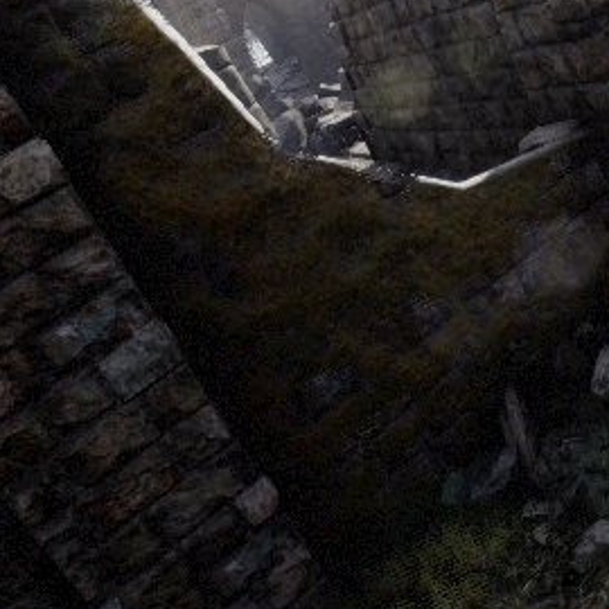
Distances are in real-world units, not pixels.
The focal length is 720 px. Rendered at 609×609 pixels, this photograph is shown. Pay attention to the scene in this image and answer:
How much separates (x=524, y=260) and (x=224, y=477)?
3064 mm

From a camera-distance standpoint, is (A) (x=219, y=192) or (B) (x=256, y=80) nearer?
(A) (x=219, y=192)

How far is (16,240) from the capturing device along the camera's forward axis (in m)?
5.03

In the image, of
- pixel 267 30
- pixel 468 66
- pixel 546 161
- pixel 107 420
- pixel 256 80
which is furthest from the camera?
pixel 267 30

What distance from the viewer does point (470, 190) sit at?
20.4 ft

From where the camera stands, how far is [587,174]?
654cm

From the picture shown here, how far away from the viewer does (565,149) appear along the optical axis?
636 cm

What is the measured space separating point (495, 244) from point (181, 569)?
3.44 meters

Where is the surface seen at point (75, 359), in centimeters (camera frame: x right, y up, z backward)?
(-141, -29, -531)

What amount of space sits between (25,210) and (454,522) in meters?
4.23

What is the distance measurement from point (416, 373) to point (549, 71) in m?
3.22

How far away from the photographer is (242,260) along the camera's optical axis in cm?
575

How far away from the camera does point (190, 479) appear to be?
5.74 m

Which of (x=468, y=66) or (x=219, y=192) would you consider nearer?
(x=219, y=192)

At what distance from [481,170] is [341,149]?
5.65 meters

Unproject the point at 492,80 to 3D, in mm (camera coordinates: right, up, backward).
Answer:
(2288, 2745, -8316)

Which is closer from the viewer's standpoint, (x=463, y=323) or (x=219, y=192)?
(x=219, y=192)

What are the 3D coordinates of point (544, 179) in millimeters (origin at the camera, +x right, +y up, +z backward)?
(2247, 1159, -6416)

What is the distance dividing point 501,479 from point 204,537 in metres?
2.46

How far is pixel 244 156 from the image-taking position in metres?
5.57

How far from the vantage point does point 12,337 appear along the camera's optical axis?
516 cm

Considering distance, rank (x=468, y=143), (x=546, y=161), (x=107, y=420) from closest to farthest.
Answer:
1. (x=107, y=420)
2. (x=546, y=161)
3. (x=468, y=143)

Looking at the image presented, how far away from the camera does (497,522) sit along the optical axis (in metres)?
6.27
